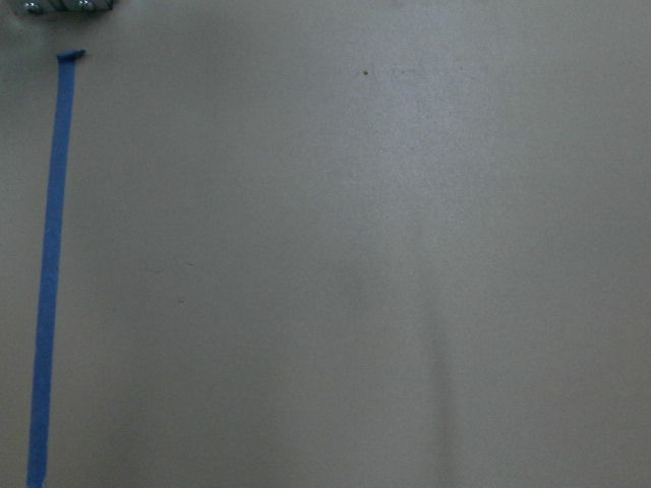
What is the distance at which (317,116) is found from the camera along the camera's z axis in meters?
0.289

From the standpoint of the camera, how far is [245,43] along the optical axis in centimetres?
30.0

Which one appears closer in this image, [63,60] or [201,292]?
[201,292]

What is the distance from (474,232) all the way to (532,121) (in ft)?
0.266

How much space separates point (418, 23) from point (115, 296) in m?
0.251

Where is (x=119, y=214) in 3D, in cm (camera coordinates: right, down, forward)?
(-12.1, -1.7, 27.5)

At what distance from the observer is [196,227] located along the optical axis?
0.896 feet

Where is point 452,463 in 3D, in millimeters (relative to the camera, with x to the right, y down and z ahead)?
(66, 116, 247)

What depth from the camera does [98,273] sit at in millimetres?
267

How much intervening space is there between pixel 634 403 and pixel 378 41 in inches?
10.17

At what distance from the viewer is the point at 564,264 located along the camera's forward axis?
270 millimetres

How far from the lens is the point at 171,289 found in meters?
0.265

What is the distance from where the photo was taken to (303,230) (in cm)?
27.3

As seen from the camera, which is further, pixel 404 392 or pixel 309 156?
pixel 309 156

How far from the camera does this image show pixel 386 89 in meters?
0.294

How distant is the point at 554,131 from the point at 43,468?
1.135 feet

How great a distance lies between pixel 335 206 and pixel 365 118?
60 mm

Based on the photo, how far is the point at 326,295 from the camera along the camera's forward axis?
10.43 inches

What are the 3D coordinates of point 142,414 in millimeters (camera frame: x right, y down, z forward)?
(-98, 92, 251)

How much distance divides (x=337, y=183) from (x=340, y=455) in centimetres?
15.1
